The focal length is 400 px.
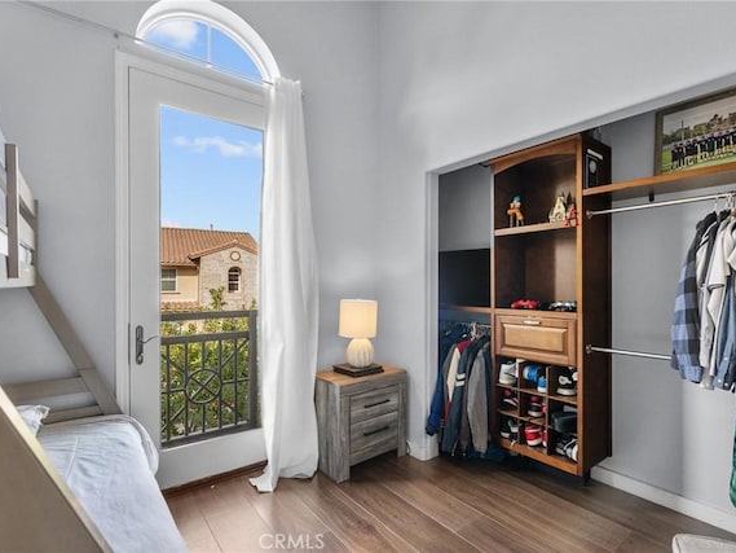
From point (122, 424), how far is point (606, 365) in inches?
107

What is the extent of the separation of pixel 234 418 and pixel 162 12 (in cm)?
251

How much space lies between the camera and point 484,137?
2.46 meters

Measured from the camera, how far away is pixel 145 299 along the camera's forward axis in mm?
2305

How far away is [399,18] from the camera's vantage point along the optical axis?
3076 mm

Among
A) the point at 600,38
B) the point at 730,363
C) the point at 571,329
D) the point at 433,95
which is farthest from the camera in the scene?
the point at 433,95

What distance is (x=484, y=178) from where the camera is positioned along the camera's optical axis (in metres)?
3.23

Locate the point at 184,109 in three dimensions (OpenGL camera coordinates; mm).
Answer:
(-1084, 990, -2435)

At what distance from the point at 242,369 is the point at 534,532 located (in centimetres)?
190

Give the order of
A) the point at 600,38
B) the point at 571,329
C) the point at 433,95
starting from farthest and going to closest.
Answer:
the point at 433,95, the point at 571,329, the point at 600,38

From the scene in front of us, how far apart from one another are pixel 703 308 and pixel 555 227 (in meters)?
0.86

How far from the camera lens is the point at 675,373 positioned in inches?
87.4

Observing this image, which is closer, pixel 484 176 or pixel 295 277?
pixel 295 277

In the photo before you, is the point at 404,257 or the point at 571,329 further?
the point at 404,257

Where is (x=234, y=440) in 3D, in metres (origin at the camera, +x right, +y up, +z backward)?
(-0.84, -1.04, -2.59)

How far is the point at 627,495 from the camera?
229 cm

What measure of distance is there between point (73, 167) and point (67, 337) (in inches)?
33.4

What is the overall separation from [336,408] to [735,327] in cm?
204

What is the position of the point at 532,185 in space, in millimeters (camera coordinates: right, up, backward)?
(1233, 677, -2949)

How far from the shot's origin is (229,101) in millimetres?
2595

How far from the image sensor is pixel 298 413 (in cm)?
256

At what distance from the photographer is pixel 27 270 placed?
1.75 meters
